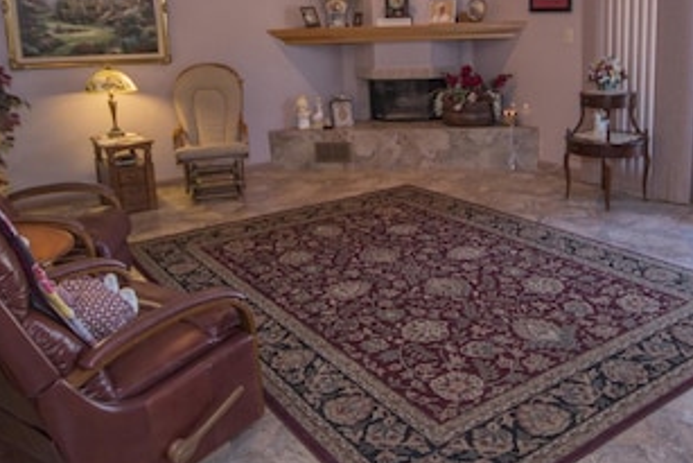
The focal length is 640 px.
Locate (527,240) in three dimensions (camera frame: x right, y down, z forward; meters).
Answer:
(1.20, 0.05, 4.11)

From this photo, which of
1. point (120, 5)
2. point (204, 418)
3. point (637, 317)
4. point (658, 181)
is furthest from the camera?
point (120, 5)

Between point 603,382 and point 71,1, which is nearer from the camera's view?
point 603,382

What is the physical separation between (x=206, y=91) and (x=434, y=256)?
297 centimetres

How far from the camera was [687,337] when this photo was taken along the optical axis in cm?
283

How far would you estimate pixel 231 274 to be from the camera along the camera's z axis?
397 centimetres

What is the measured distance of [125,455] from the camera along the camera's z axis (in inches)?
81.6

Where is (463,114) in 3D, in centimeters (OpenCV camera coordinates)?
(115, -114, 595)

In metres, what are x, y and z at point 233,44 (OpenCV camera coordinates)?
(-1.06, -1.83, 6.14)

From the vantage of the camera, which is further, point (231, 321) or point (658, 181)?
point (658, 181)

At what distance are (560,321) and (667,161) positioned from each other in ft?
7.60

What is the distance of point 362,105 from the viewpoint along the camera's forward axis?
22.0 ft

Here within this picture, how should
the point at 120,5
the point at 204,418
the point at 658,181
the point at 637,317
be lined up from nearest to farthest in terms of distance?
the point at 204,418, the point at 637,317, the point at 658,181, the point at 120,5

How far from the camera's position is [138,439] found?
6.86 ft

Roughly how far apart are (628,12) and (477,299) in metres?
2.87

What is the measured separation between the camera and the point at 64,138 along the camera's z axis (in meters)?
5.67

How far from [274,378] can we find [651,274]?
2124 millimetres

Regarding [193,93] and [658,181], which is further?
[193,93]

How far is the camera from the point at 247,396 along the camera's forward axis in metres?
2.45

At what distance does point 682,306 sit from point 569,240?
103cm

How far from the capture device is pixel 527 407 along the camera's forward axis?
97.8 inches

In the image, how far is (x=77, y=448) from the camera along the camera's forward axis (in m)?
1.96

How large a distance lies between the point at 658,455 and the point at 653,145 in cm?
319
